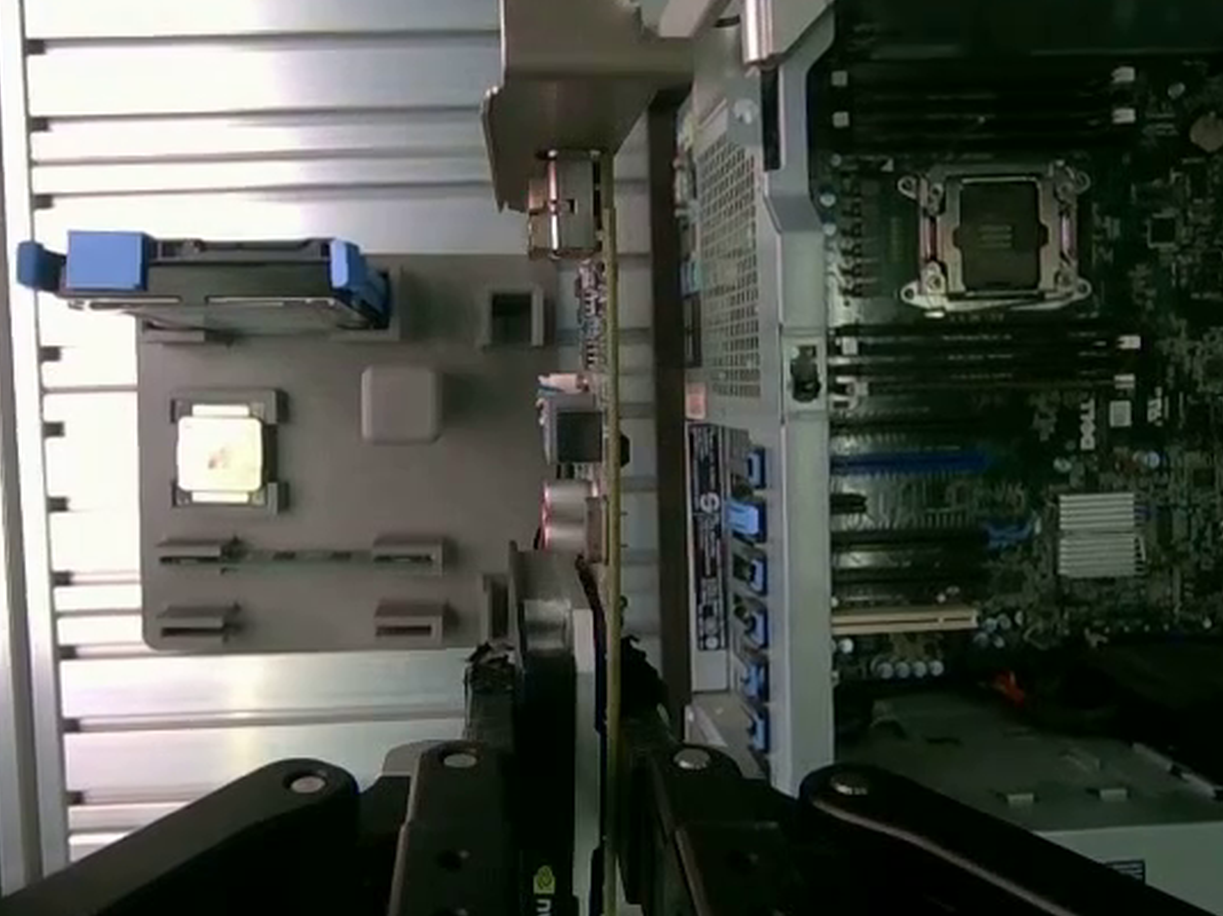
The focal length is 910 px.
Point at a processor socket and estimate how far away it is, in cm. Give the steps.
Location: (995, 225)
Endpoints: (920, 238), (1076, 235)
Size in pixels = sqrt((1076 - 920)^2 + (238 - 235)^2) = 156 px
True size ≈ 8.3 cm
Distance = focal length * true size / size in pixels = 910 * 8.3 / 156 = 48.4 cm
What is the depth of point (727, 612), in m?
0.464
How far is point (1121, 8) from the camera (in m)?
0.396
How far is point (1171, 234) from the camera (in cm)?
47.0
